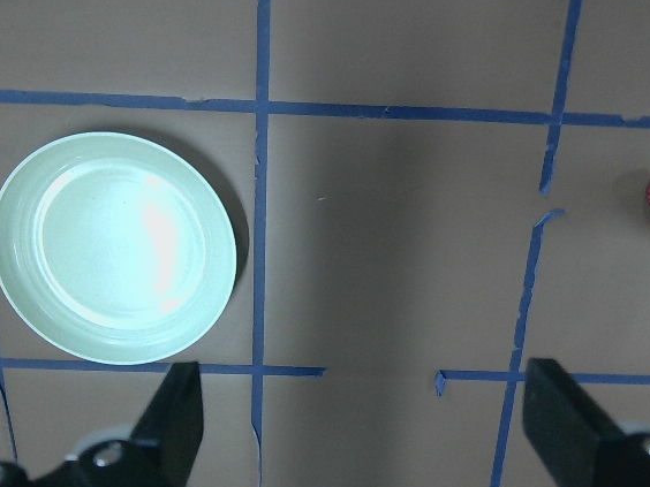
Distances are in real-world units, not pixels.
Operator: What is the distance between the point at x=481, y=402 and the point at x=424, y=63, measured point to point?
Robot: I get 31.4 centimetres.
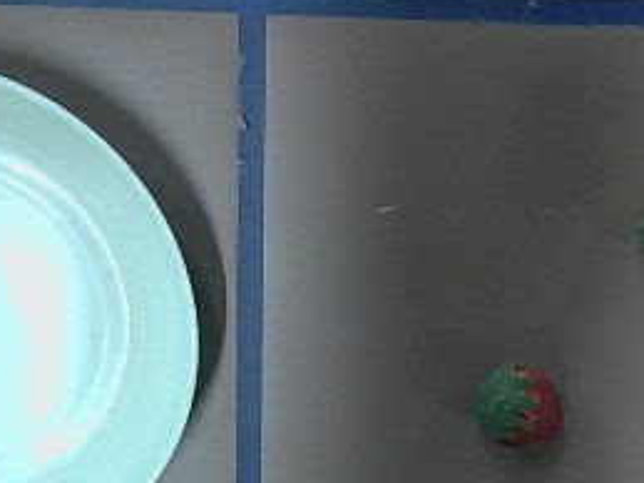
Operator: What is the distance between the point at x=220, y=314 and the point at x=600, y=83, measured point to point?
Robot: I get 16.6 centimetres.
